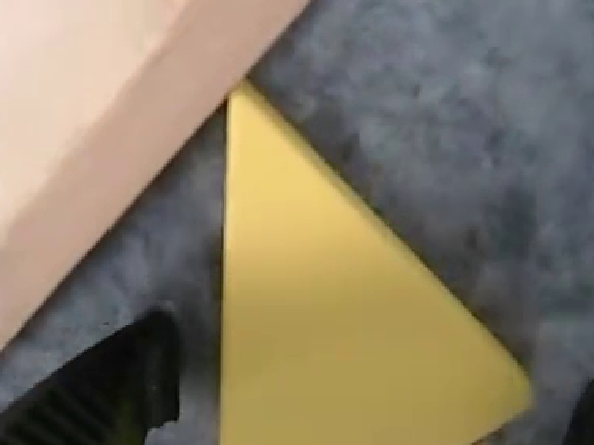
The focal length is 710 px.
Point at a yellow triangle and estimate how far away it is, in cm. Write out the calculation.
Location: (337, 336)
Opposite edges: (220, 336), (499, 342)
Size in the image = sqrt((499 - 220)^2 + (342 - 336)^2) = 279 px
Real size: about 4.3 cm
Depth = focal length * real size / size in the image = 710 * 4.3 / 279 = 10.9 cm
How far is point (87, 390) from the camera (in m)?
0.10
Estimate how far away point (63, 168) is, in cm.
9.7
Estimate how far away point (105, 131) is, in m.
0.09
